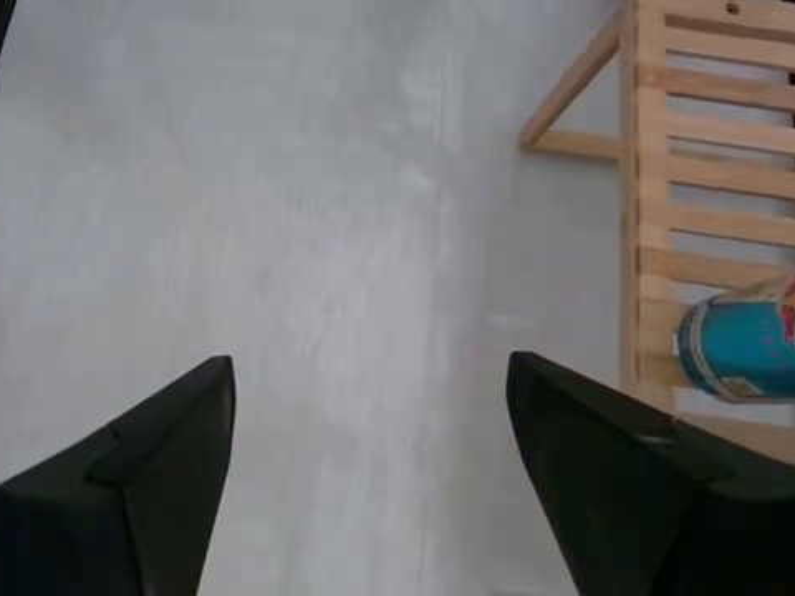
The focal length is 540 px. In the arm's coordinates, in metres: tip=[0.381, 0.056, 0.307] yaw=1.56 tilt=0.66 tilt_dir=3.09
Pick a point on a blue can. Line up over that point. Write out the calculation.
Blue can: at (770, 338)
Going straight down, the gripper lands at: (322, 444)
Offset right in the image ≈ 0.166 m
Offset up in the image ≈ 0.031 m
Image right, in the arm's axes = (cos(yaw), sin(yaw)) = (cos(1.56), sin(1.56)) = (0.011, 1.000)
Image up, in the arm's axes = (-sin(yaw), cos(yaw)) = (-1.000, 0.011)
Move = offset right * image right + offset up * image up = 0.166 * (0.011, 1.000) + 0.031 * (-1.000, 0.011) = (-0.029, 0.166) m
Target = tip + move = (0.381, 0.056) + (-0.029, 0.166) = (0.352, 0.222) m
Distance to move = sqrt((-0.029)^2 + 0.166^2) = 0.169 m
Already lined up (within 0.02 m)? 0.169 >= 0.02, so no
